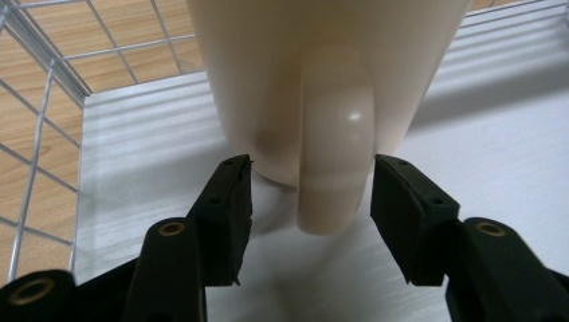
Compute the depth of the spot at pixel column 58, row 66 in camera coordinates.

Approximately 14.4 cm

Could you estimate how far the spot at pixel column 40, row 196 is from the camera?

Approximately 14.3 cm

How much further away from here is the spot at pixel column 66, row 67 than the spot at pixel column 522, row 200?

Approximately 2.6 cm

